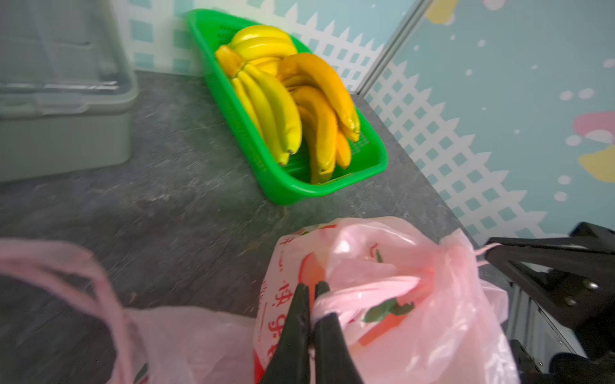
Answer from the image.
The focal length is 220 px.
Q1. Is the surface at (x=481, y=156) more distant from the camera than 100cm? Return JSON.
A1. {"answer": false}

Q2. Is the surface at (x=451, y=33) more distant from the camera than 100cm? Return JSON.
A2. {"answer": false}

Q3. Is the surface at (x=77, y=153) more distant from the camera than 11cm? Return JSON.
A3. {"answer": true}

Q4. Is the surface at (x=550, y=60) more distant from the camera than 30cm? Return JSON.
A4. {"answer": true}

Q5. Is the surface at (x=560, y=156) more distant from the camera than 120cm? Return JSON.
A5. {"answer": false}

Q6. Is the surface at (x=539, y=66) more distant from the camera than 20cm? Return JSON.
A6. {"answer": true}

